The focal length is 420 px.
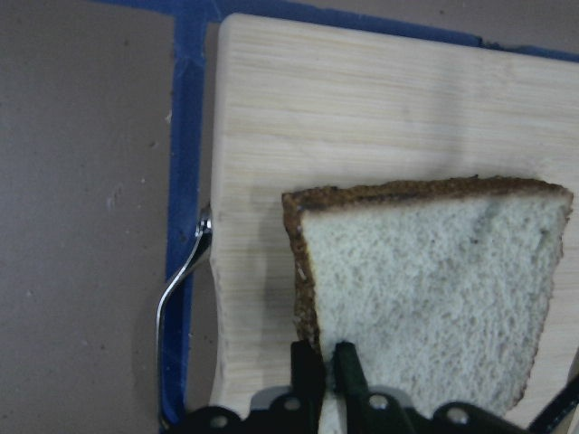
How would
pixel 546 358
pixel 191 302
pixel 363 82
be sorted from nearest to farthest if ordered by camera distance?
pixel 363 82
pixel 191 302
pixel 546 358

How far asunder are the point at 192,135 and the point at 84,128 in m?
0.033

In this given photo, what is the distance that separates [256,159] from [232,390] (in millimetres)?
87

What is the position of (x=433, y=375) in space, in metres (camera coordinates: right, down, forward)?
(0.058, 0.064, 0.170)

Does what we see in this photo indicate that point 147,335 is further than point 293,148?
Yes

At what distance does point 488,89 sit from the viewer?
14.8 cm

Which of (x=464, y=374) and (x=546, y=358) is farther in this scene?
(x=546, y=358)

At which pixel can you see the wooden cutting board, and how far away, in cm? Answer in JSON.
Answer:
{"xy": [362, 100], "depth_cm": 13.8}

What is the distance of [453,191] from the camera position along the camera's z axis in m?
0.153

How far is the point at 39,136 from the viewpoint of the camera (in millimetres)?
131

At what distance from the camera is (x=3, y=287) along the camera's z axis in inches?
5.59

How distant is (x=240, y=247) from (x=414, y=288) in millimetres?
67

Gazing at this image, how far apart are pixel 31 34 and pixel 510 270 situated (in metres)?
0.185

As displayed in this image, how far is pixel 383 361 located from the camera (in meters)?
0.162

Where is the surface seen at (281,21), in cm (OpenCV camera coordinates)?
(-0.3, -5.9, 12.6)

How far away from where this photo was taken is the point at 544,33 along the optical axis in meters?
0.161

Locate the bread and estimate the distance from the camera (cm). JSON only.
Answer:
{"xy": [425, 281], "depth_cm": 15.7}

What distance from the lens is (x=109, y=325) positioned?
0.155 meters

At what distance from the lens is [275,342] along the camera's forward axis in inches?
6.15
